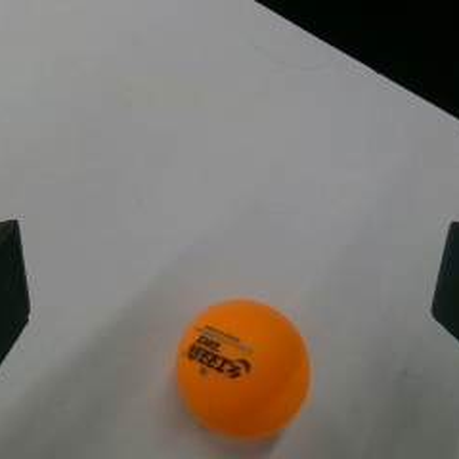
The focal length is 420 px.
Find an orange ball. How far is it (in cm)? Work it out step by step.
Position in the image: (243, 358)
Edge pixels: (176, 369), (308, 369)
Span in pixels = 308 - 176 = 132 px
Physical span ≈ 3.7 cm
Depth = focal length · physical span / span in pixels = 420 · 3.7 / 132 = 11.8 cm
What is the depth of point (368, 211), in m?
0.199
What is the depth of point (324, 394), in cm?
14.7
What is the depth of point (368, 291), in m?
0.175
